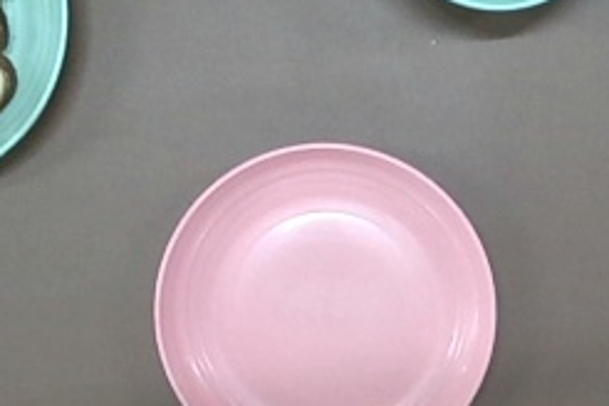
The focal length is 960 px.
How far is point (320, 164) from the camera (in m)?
0.553
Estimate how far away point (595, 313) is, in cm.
58.2
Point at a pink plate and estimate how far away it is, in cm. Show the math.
Pixel: (323, 290)
Edges: (157, 313), (493, 313)
Size in pixels = 493 - 157 = 336 px
Real size ≈ 19.6 cm
Depth = focal length * real size / size in pixels = 960 * 19.6 / 336 = 56.0 cm
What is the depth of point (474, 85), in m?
0.563
